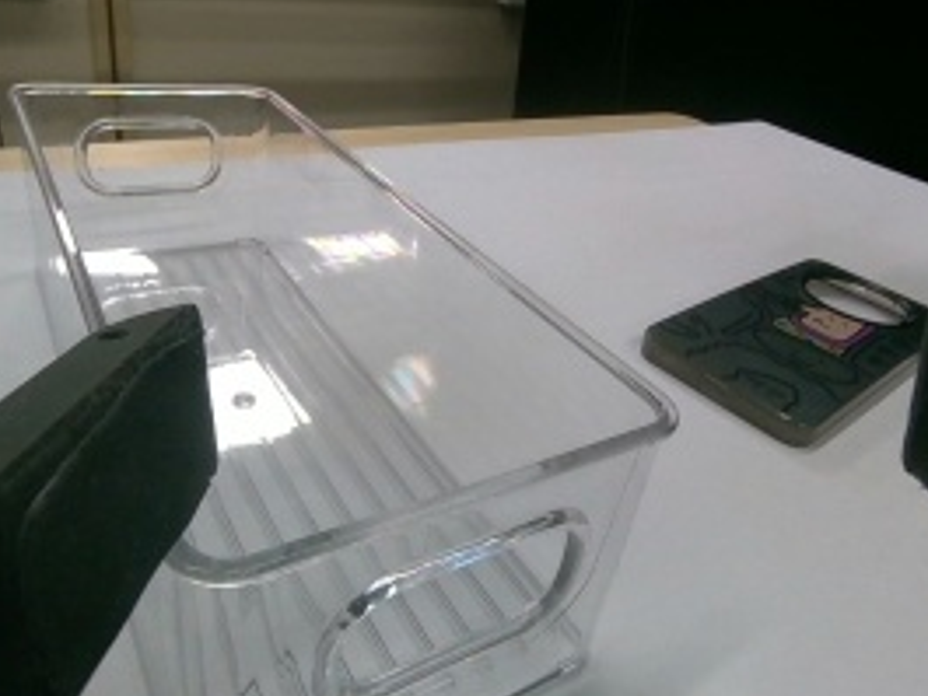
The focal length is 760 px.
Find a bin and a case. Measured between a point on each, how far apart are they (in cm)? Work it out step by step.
Bin: pixel (320, 393), depth ≈ 26.7 cm
Case: pixel (793, 344), depth ≈ 32.2 cm
Offset in the image plane ≈ 18.9 cm
Depth offset = 32.2 − 26.7 = 5.5 cm
Distance = √(offset in the image plane² + depth offset²) = √(18.9² + 5.5²) = 19.7 cm
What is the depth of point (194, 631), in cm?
11.1
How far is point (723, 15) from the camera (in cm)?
155.2
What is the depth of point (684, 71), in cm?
164.3
